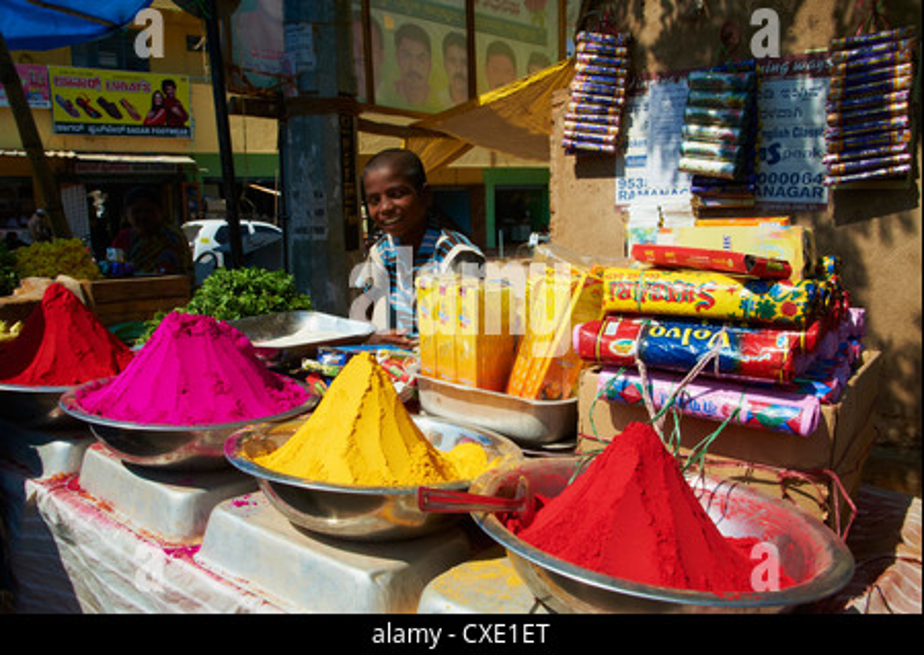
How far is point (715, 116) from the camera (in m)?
2.814
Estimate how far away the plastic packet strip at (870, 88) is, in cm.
245.3
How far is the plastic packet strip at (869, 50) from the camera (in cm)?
241.4
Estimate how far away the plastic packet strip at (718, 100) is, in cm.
279.9
